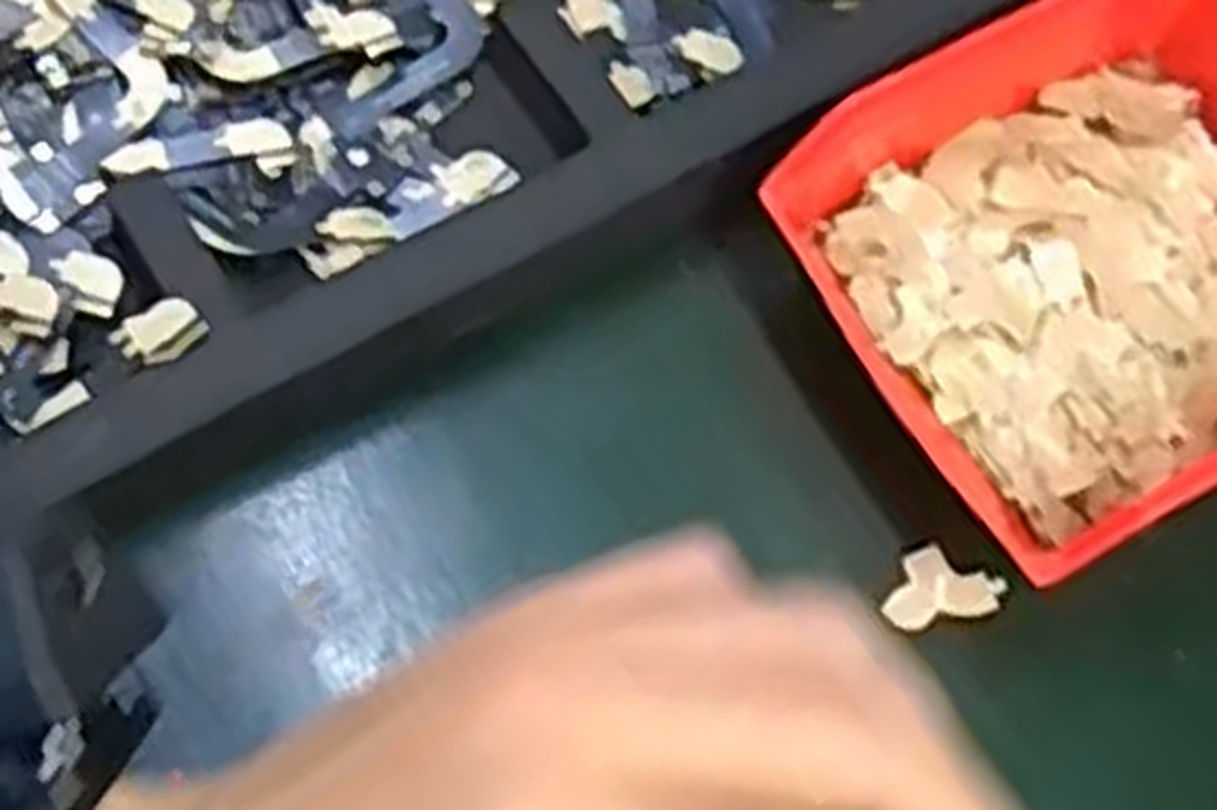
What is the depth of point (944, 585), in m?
0.389
